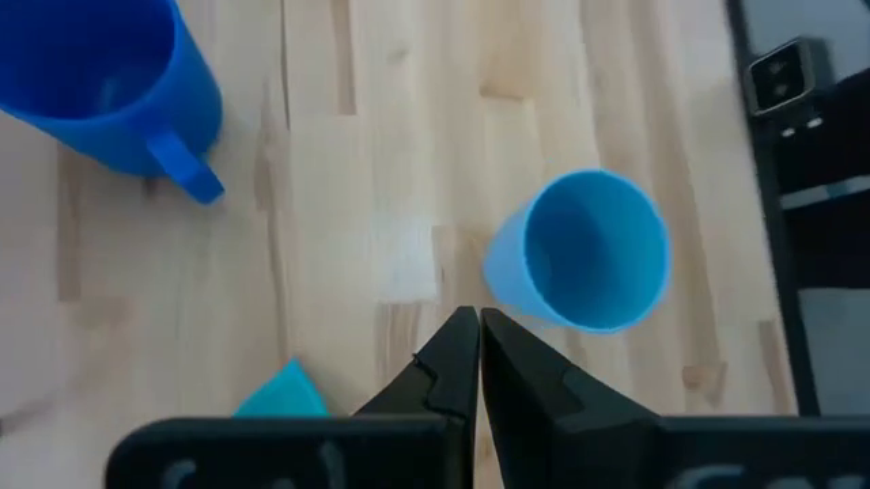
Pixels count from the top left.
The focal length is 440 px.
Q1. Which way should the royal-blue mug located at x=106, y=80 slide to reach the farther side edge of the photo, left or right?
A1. right

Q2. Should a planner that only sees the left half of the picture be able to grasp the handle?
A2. yes

